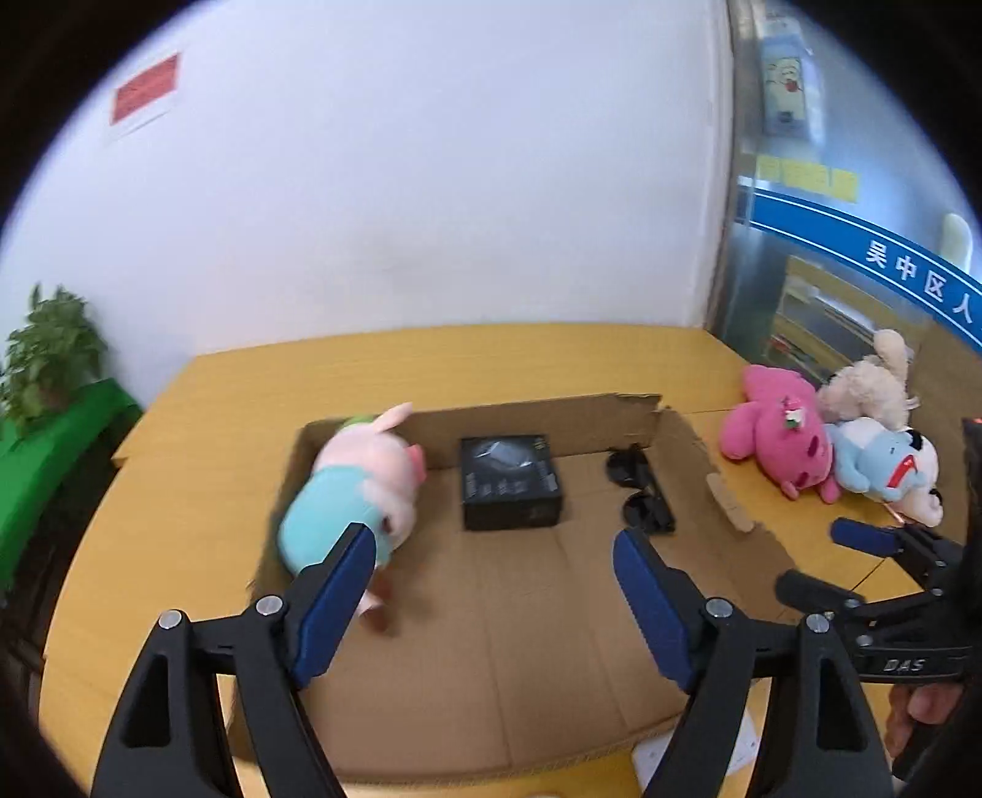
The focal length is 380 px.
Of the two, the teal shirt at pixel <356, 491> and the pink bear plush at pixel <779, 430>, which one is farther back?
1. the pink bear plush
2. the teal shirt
1.
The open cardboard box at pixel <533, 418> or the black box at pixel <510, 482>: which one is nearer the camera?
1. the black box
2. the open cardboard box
1.
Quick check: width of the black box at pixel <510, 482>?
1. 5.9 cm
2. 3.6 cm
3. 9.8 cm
3.
